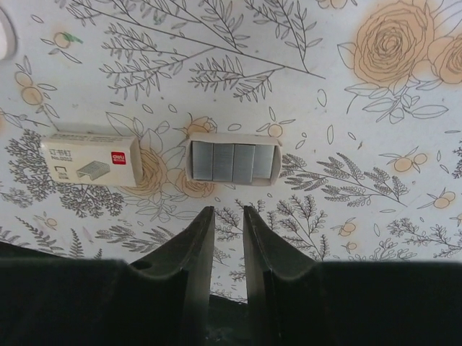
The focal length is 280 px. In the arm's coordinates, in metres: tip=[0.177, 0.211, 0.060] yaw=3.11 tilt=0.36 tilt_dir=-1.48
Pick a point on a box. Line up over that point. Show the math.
Box: at (77, 158)
Going straight down, the gripper lands at: (232, 176)
Error right in the image ≈ -0.094 m
Error up in the image ≈ 0.015 m
Image right, in the arm's axes = (cos(yaw), sin(yaw)) = (cos(3.11), sin(3.11)) = (-1.000, 0.032)
Image up, in the arm's axes = (-sin(yaw), cos(yaw)) = (-0.032, -1.000)
Move = error right × image right + error up × image up = -0.094 × (-1.000, 0.032) + 0.015 × (-0.032, -1.000) = (0.094, -0.018) m
New position = tip + move = (0.177, 0.211) + (0.094, -0.018) = (0.271, 0.193) m
Length of the move = √(0.094² + (-0.018)²) = 0.096 m
Lined up to begin with (within 0.02 m)? 0.096 ≥ 0.02, so no
